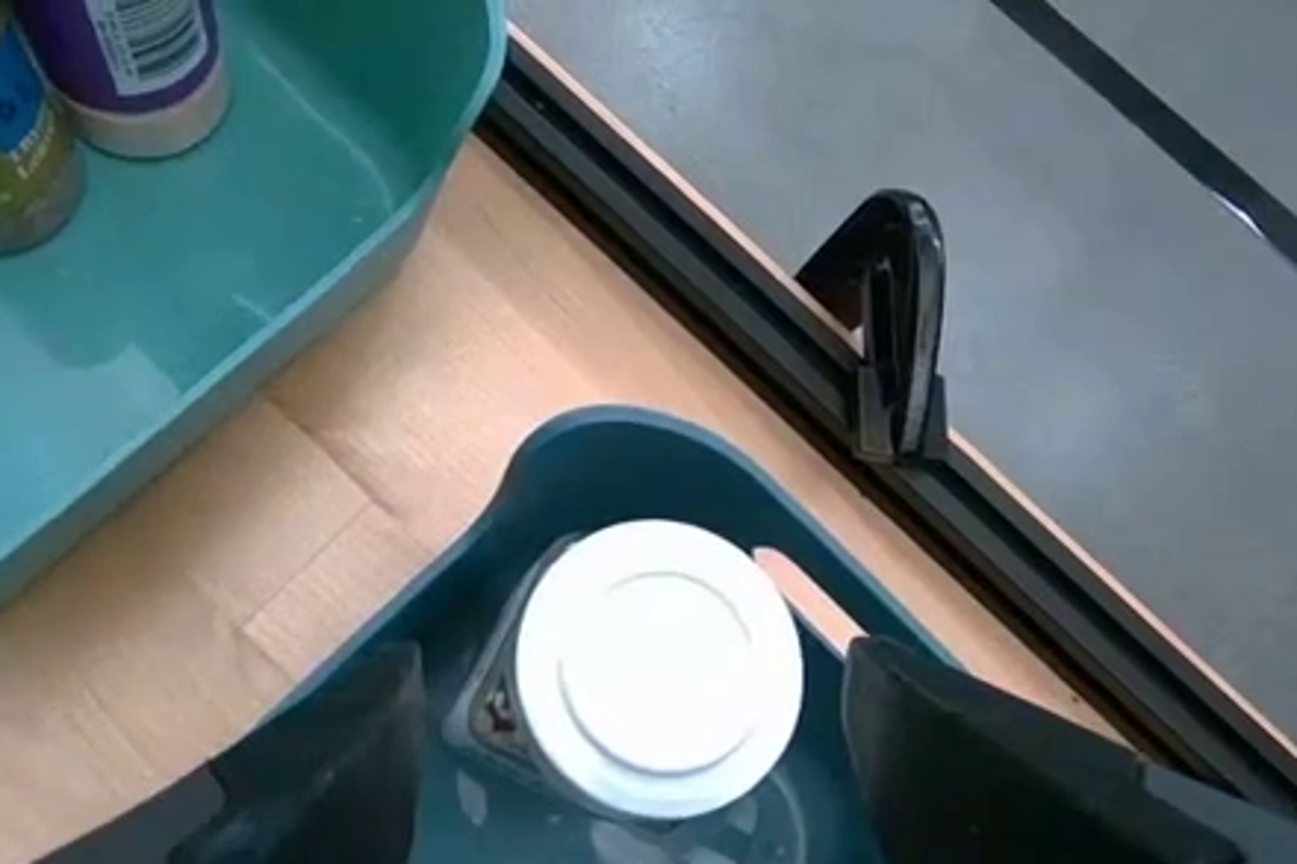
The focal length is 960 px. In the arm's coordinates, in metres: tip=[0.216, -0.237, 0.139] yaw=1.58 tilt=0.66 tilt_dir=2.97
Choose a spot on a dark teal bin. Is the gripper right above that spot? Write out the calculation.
Dark teal bin: at (452, 558)
Where the gripper would land: (575, 717)
Gap right in the picture ≈ -0.016 m
Gap up in the picture ≈ 0.037 m
Picture right, in the arm's axes = (cos(yaw), sin(yaw)) = (cos(1.58), sin(1.58)) = (-0.009, 1.000)
Picture up, in the arm's axes = (-sin(yaw), cos(yaw)) = (-1.000, -0.009)
Move = gap right * picture right + gap up * picture up = -0.016 * (-0.009, 1.000) + 0.037 * (-1.000, -0.009) = (-0.037, -0.016) m
Goal = tip + move = (0.216, -0.237) + (-0.037, -0.016) = (0.179, -0.253) m
Length of the move = sqrt((-0.037)^2 + (-0.016)^2) = 0.040 m
Lined up (within 0.02 m)? 0.040 >= 0.02, so no
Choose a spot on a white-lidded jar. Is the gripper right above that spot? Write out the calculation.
White-lidded jar: at (661, 662)
Where the gripper would land: (575, 717)
Gap right in the picture ≈ 0.013 m
Gap up in the picture ≈ 0.009 m
Picture right, in the arm's axes = (cos(yaw), sin(yaw)) = (cos(1.58), sin(1.58)) = (-0.009, 1.000)
Picture up, in the arm's axes = (-sin(yaw), cos(yaw)) = (-1.000, -0.009)
Move = gap right * picture right + gap up * picture up = 0.013 * (-0.009, 1.000) + 0.009 * (-1.000, -0.009) = (-0.009, 0.013) m
Goal = tip + move = (0.216, -0.237) + (-0.009, 0.013) = (0.207, -0.224) m
Length of the move = sqrt((-0.009)^2 + 0.013^2) = 0.016 m
Lined up (within 0.02 m)? 0.016 < 0.02, so yes
